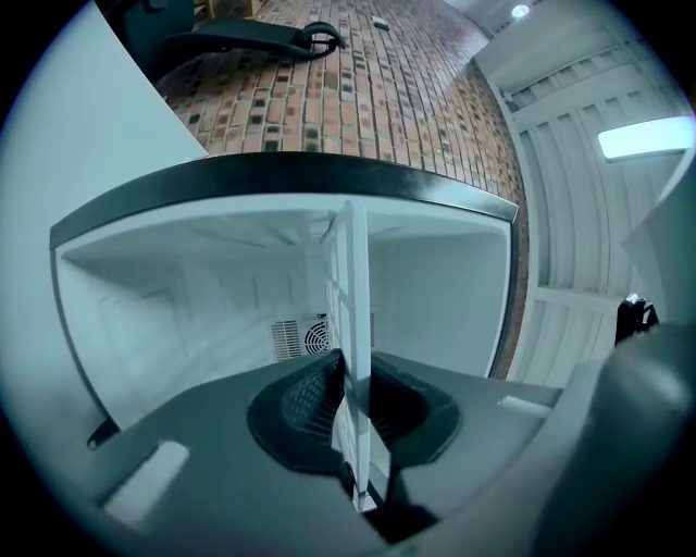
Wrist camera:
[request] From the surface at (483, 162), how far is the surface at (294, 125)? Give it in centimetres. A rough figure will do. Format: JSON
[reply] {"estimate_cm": 88}
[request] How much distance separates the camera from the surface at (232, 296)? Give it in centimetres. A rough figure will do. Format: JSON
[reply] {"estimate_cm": 22}
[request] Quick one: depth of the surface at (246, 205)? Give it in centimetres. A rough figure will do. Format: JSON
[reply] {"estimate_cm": 7}
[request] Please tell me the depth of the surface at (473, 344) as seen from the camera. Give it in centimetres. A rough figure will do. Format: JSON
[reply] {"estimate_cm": 15}
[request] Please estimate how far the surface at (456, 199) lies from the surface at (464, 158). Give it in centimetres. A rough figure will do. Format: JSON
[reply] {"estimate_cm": 81}
